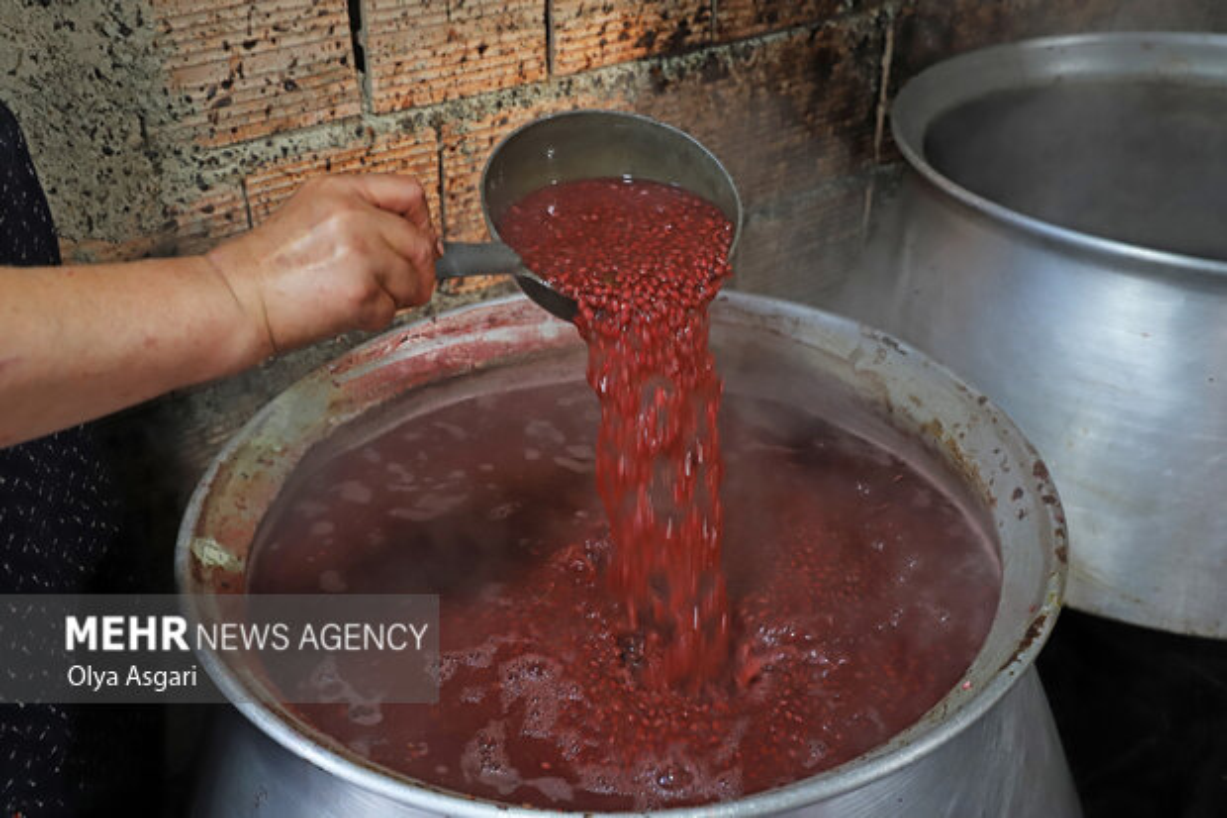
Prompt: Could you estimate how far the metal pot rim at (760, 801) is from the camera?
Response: 1.02 m

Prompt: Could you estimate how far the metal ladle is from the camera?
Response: 1.36 m

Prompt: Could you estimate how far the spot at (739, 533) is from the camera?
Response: 1.33 m

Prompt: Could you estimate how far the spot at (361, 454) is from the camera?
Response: 1.38 m

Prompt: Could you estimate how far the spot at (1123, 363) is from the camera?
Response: 1.39 m

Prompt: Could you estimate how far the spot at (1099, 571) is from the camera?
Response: 1.49 m

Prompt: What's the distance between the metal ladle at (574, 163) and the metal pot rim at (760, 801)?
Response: 0.54 m

